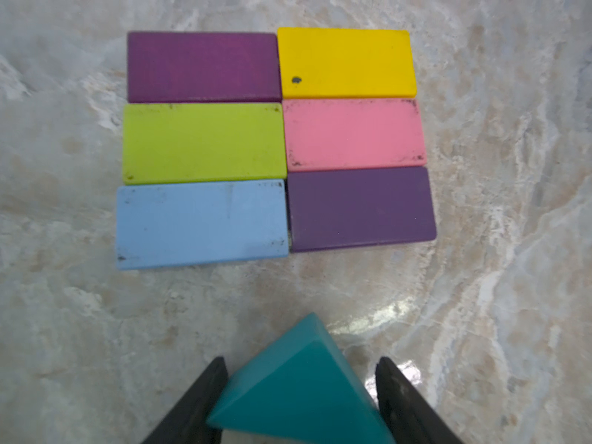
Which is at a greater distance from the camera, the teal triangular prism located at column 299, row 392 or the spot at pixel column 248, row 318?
the spot at pixel column 248, row 318
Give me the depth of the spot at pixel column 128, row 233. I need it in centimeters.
8.9 centimeters
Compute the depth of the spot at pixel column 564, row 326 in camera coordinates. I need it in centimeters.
11.6 centimeters
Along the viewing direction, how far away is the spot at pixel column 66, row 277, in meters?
0.099 meters
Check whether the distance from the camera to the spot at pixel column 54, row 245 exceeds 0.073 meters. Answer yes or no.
yes
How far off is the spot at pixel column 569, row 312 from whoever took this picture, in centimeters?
11.8 centimeters
